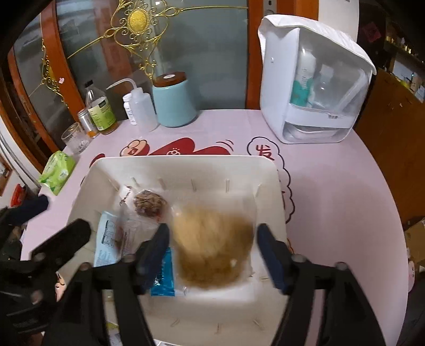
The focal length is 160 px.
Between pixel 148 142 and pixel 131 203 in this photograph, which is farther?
pixel 148 142

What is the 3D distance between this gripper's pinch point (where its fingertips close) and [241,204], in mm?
146

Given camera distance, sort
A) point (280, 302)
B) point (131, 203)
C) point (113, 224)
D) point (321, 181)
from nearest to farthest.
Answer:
point (280, 302) → point (113, 224) → point (131, 203) → point (321, 181)

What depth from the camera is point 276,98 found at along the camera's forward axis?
0.29 metres

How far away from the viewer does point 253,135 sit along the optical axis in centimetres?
37.1

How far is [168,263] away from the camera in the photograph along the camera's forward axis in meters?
0.20

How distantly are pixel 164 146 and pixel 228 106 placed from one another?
0.26m

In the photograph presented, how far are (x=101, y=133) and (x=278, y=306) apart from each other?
0.60 m

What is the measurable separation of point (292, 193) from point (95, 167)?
0.36m

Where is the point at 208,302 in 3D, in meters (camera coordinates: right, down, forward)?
(-0.005, 0.165, 0.182)

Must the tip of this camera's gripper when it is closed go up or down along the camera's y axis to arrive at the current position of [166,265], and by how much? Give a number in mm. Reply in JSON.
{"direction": "down", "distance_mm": 76}

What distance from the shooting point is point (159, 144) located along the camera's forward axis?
37.4 centimetres

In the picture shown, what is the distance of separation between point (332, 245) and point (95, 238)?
417 mm

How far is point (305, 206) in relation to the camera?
0.26 meters

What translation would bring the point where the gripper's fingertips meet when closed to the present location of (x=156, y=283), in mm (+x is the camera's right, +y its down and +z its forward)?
(-79, 101, 54)

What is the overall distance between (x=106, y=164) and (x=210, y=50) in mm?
385

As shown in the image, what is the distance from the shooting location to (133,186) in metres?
0.29

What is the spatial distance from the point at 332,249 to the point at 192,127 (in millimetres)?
412

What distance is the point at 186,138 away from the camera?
1.243 ft

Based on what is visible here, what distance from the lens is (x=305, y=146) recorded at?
1.129ft

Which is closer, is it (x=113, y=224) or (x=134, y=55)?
(x=113, y=224)

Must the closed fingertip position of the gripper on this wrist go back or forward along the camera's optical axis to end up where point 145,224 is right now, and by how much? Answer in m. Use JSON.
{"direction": "forward", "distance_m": 0.098}

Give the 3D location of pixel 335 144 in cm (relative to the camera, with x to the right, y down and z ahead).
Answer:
(34.5, -10.9, 35.0)

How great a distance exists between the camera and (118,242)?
0.21 meters

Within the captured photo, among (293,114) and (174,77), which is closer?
(293,114)

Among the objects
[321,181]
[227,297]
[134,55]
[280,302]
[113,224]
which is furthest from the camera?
[134,55]

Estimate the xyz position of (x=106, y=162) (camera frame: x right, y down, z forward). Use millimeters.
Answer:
(-190, -38, 244)
